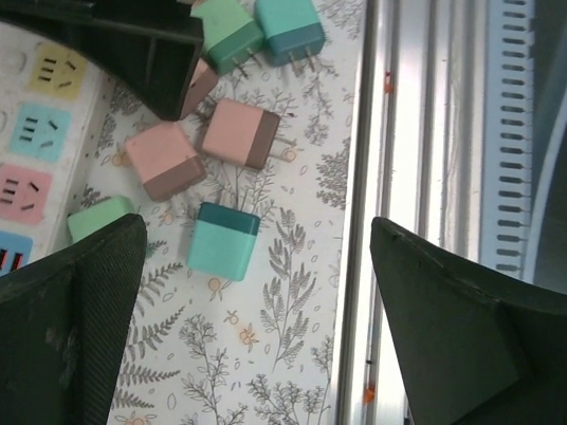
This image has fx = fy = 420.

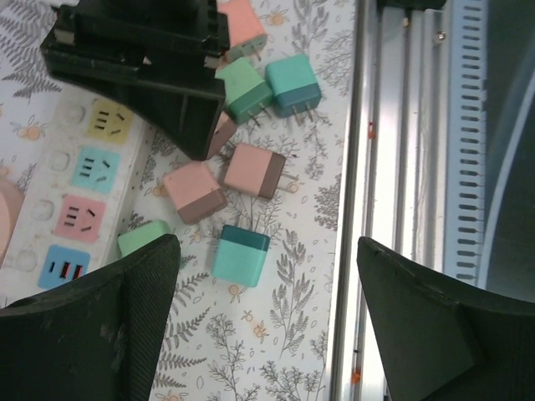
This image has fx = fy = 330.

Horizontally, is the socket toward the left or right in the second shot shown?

Left.

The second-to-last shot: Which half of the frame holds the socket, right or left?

Left.

